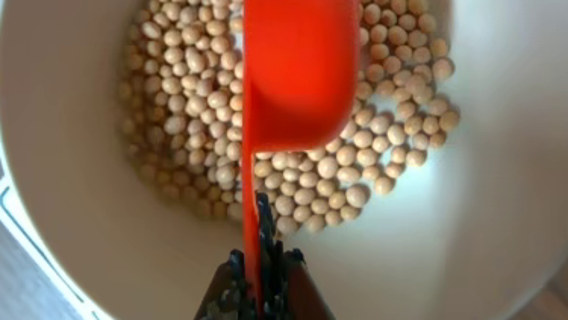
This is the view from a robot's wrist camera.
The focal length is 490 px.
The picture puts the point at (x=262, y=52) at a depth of 11.0 cm.
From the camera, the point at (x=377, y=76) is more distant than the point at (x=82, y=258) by 3.5 cm.
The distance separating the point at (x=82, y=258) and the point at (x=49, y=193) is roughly 2.2 cm.
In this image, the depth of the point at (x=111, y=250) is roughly 15.2 cm.
